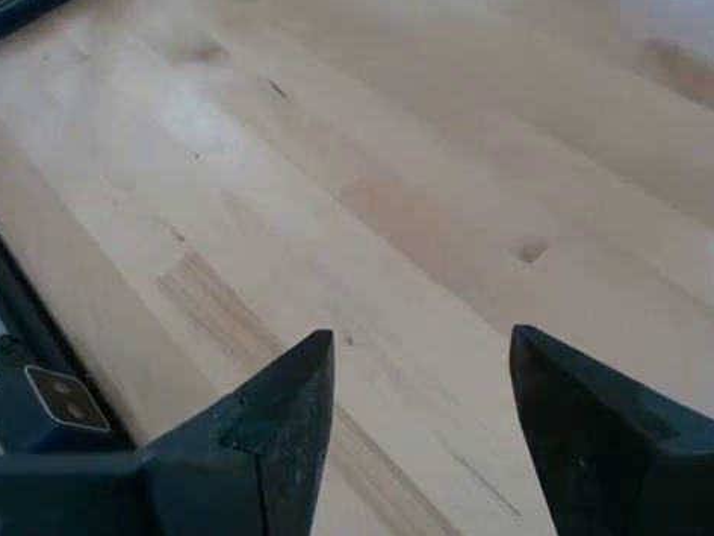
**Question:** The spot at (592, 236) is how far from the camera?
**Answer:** ~30.0 cm

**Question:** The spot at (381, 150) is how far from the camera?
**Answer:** ~36.0 cm

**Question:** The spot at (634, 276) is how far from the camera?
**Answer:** ~28.2 cm

